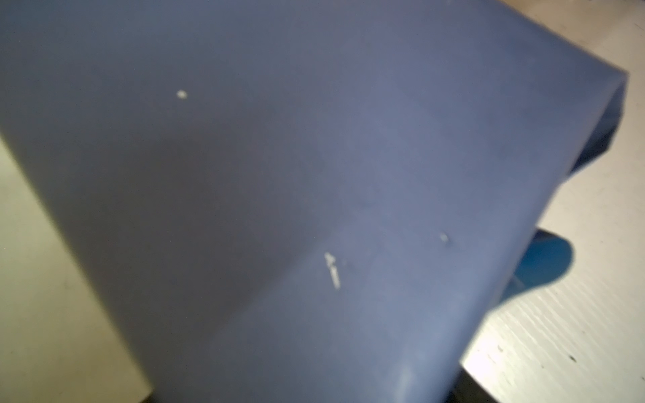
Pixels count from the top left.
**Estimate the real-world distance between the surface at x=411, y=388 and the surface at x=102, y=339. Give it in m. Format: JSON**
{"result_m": 0.129}

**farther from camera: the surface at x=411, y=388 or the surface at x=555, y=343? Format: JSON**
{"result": "surface at x=555, y=343"}

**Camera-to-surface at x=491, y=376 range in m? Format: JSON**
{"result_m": 0.105}

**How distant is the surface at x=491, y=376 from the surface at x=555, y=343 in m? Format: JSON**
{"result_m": 0.039}

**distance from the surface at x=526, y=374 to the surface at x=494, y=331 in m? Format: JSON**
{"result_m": 0.020}

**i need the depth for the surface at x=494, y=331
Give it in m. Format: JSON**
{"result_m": 0.112}

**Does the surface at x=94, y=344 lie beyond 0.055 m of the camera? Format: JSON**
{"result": true}

